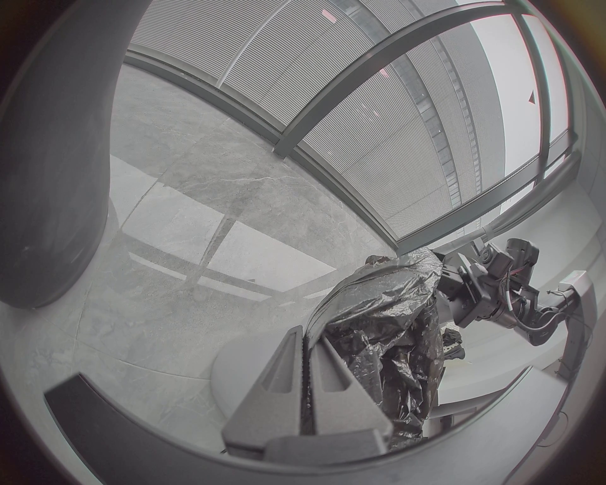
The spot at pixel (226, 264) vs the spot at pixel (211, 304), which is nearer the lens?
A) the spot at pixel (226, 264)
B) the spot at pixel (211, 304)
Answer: B
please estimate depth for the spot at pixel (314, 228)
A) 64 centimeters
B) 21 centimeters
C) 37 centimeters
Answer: A
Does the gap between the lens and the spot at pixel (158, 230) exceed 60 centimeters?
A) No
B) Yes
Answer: A
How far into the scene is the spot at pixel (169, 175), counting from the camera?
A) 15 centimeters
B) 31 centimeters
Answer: B
